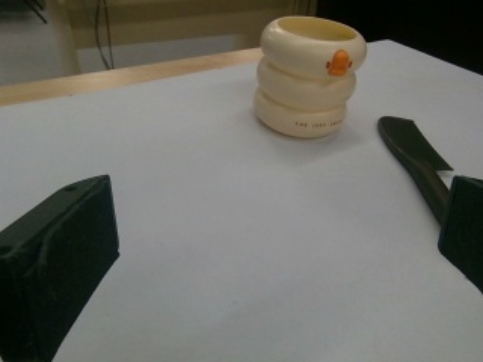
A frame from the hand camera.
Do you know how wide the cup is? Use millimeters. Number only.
98
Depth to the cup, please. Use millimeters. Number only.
282
